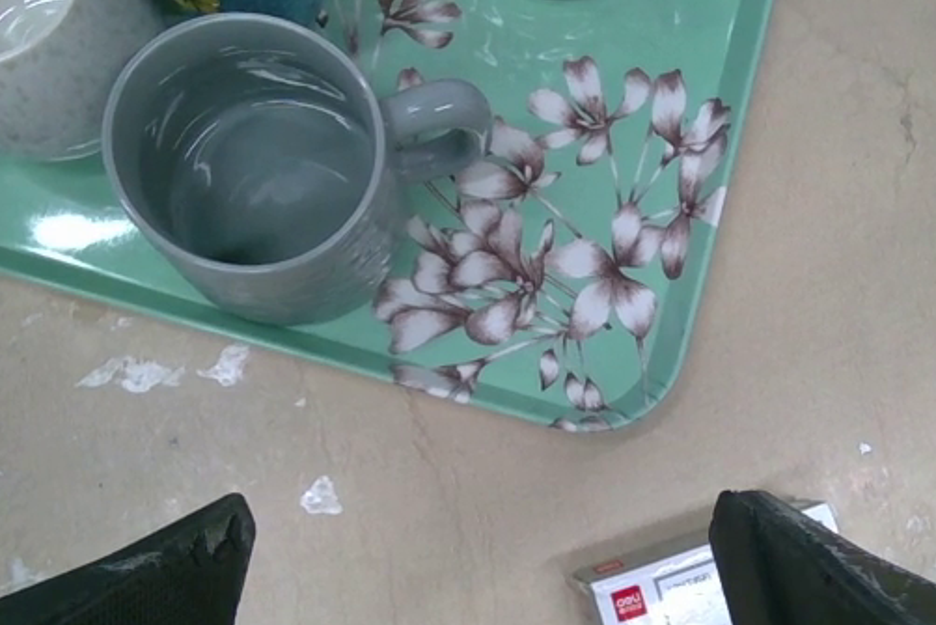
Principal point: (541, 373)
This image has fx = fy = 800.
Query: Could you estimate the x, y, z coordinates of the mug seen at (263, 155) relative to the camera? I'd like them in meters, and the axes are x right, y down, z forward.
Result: [-0.119, -0.094, 0.344]
